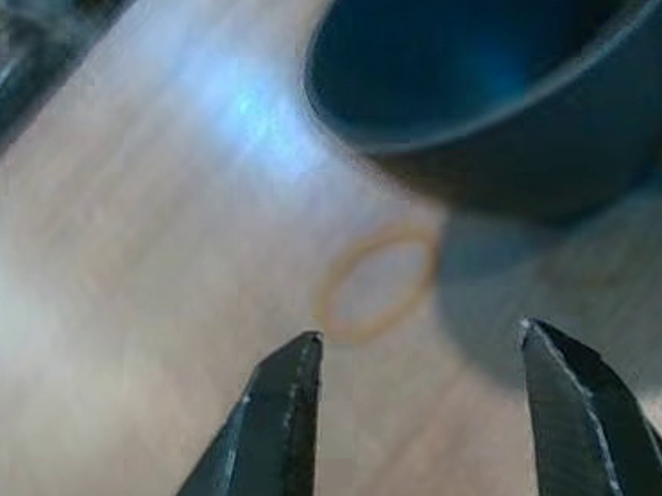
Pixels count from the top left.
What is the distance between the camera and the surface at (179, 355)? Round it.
27 centimeters
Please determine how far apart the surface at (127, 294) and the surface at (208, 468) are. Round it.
25 centimeters
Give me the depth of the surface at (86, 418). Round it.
28 centimeters
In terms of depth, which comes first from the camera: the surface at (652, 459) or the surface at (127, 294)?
the surface at (652, 459)
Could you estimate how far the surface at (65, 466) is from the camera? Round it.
27 centimeters
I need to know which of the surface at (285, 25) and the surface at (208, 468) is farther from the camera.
the surface at (285, 25)
